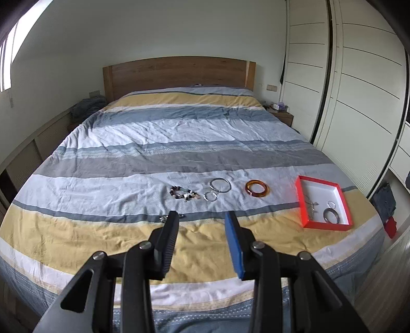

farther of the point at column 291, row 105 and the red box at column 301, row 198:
the point at column 291, row 105
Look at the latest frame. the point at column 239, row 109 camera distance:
1.34 metres
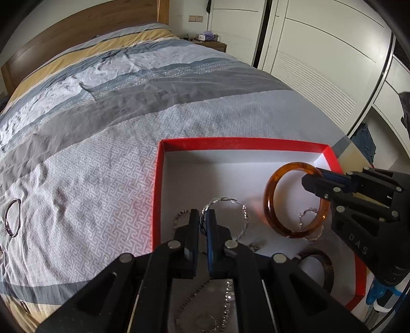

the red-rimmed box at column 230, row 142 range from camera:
0.15 metres
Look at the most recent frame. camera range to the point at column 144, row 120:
0.20 metres
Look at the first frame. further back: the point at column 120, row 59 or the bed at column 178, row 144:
the point at column 120, row 59
